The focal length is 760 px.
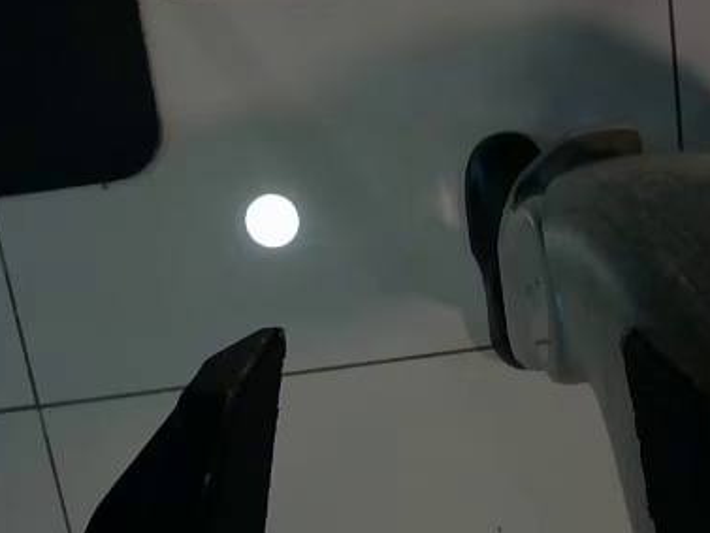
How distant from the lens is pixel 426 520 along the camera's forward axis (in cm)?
64.2

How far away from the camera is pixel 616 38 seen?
569 millimetres

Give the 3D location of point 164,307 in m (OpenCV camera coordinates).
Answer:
(-0.156, 0.034, 0.618)

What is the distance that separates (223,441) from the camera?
8.1 centimetres

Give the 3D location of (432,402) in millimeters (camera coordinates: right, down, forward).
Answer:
(64, 114, 625)

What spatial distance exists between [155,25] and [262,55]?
0.083 metres

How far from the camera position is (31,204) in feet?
1.985

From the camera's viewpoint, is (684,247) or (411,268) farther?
(411,268)

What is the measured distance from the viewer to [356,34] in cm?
57.7

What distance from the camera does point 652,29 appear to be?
1.866ft

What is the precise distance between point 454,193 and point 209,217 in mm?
196

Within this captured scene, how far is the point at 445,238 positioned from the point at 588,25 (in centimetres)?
20.0

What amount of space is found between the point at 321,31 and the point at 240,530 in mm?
534

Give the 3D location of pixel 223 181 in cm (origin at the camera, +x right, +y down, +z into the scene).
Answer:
(-10.5, -6.7, 59.7)

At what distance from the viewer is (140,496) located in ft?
0.248

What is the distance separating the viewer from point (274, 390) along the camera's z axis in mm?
107

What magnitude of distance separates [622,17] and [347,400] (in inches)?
14.91

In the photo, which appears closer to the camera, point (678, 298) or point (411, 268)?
point (678, 298)

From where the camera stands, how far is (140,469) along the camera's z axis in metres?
0.079

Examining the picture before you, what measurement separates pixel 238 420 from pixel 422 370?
1.780 ft
